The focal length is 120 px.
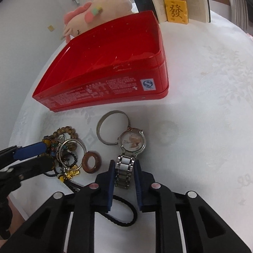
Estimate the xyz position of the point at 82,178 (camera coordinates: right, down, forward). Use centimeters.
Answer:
(-6.1, 7.1, 14.7)

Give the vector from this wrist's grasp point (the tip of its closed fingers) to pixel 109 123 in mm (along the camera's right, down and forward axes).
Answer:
(-23, -46, 38)

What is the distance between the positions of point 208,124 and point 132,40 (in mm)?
267

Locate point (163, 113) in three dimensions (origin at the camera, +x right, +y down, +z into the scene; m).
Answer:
(0.045, -0.016, 0.143)

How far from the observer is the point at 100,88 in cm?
14.8

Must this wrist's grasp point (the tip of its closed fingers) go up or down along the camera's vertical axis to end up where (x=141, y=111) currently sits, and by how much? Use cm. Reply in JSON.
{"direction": "up", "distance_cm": 6.3}

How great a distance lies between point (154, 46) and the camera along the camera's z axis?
8.19 inches

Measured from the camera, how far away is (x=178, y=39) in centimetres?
19.5

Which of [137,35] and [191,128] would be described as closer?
[191,128]

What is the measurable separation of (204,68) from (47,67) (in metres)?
0.634

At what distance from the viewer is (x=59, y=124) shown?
0.210m

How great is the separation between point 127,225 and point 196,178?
8.8 cm

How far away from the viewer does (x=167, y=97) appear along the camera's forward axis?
0.489 feet

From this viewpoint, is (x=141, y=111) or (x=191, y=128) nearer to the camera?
(x=191, y=128)

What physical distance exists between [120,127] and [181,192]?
109 mm

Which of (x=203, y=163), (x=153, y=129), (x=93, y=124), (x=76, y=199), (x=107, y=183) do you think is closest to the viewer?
(x=76, y=199)

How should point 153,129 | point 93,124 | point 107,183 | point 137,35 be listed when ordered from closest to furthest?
1. point 107,183
2. point 153,129
3. point 93,124
4. point 137,35

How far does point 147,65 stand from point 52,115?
23.0cm

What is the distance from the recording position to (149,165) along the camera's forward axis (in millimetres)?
124

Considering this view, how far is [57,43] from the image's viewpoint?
1.843 feet

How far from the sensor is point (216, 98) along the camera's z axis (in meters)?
0.122

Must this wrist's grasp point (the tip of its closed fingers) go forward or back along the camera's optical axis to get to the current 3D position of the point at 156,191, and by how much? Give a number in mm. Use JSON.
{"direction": "back", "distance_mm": 59}

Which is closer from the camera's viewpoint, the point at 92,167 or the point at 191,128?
the point at 191,128

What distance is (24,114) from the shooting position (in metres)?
0.346

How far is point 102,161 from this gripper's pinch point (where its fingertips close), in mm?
36

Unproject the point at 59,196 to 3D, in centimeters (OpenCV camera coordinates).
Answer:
(-4.4, 4.5, 5.9)

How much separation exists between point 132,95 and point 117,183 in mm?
109
